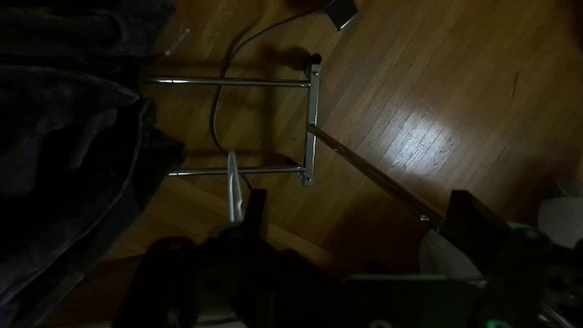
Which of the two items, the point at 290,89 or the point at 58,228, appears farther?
the point at 290,89

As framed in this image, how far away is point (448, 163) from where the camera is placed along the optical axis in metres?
1.299

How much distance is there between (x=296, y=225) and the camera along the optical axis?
120.2 centimetres

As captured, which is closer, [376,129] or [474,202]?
[474,202]

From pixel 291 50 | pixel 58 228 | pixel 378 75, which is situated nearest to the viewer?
pixel 58 228

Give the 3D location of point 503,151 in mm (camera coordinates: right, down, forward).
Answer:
(845, -58, 1347)

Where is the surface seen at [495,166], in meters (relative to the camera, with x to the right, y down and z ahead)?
(0.818, 0.007, 1.360)

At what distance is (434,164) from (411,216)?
0.223 metres

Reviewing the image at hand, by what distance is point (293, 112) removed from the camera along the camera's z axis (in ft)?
3.570

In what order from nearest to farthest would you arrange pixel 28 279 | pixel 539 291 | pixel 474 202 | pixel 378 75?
pixel 539 291 < pixel 474 202 < pixel 28 279 < pixel 378 75

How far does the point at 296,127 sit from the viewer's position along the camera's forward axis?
1105mm

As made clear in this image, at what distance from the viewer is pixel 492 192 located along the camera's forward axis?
1.393m

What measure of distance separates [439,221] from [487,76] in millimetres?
1032

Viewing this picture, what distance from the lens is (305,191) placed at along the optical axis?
117.3cm

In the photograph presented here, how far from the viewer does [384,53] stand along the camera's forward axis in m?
1.110

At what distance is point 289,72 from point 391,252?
81.4 centimetres

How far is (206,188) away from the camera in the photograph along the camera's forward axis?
3.535 ft

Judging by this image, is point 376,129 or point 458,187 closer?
point 376,129

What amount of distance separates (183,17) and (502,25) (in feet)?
3.540

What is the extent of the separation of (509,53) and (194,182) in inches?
47.50

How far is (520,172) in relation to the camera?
140.0 cm

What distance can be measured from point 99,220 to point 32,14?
1.148 feet

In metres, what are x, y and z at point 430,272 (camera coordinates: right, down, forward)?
(0.535, 0.421, 1.310)
